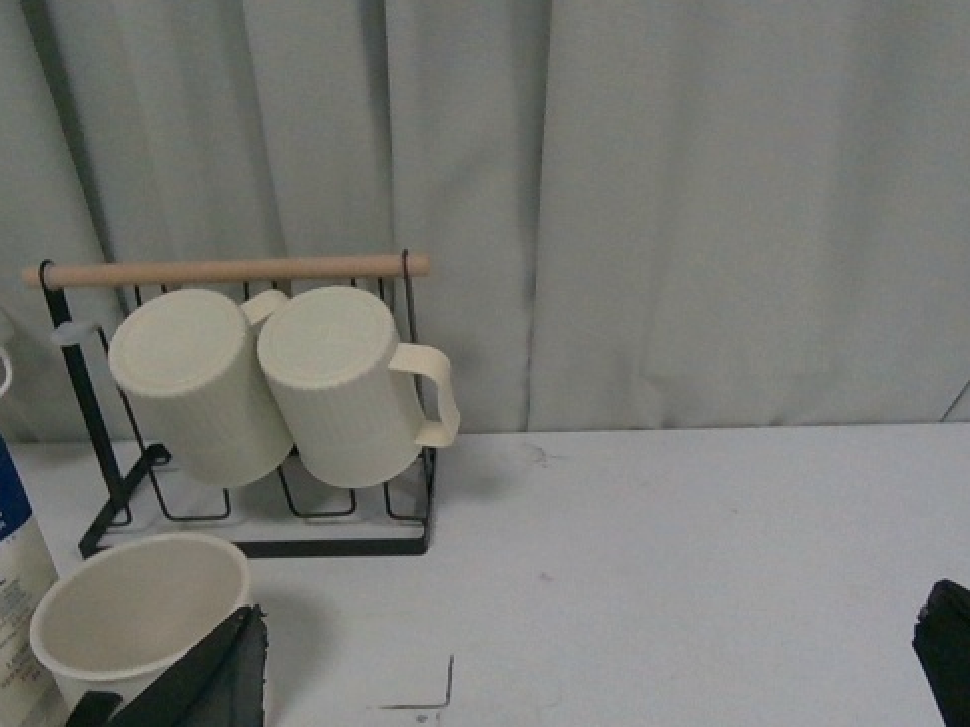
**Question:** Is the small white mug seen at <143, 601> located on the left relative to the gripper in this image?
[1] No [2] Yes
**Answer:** 2

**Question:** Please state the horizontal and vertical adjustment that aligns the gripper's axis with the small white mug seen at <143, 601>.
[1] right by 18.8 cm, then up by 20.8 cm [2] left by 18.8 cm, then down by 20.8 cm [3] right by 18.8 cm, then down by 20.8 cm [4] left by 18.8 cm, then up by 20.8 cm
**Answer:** 2

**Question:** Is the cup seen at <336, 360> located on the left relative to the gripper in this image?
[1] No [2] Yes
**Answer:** 2

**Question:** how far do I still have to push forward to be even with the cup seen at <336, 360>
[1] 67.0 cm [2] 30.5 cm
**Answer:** 2

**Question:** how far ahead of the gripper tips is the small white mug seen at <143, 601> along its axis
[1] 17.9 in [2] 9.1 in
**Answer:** 2

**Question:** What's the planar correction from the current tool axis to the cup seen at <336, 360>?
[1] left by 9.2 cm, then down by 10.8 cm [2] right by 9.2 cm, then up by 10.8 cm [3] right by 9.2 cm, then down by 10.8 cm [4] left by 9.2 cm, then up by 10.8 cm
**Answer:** 1

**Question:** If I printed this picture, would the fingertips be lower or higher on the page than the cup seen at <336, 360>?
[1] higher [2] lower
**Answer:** 2

